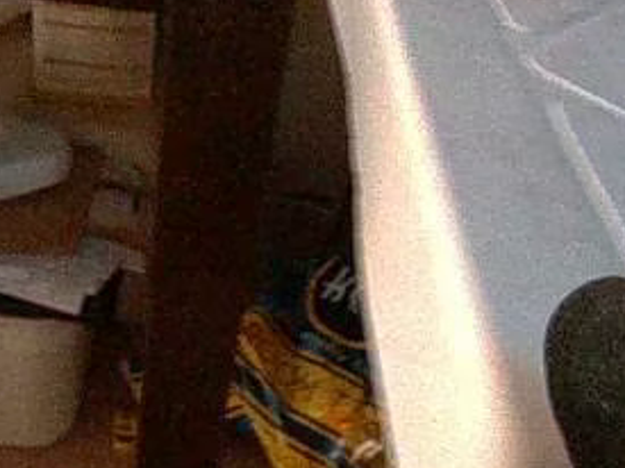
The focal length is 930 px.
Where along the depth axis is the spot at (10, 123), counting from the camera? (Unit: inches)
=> Around 34.0 inches.
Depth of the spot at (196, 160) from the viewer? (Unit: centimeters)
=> 47.5 centimeters from the camera.
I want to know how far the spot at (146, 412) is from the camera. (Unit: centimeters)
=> That's 60.2 centimeters.
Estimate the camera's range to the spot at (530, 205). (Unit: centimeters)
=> Around 16.6 centimeters.
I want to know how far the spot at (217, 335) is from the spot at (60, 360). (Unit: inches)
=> approx 13.5 inches
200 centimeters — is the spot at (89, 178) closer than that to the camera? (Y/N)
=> Y.
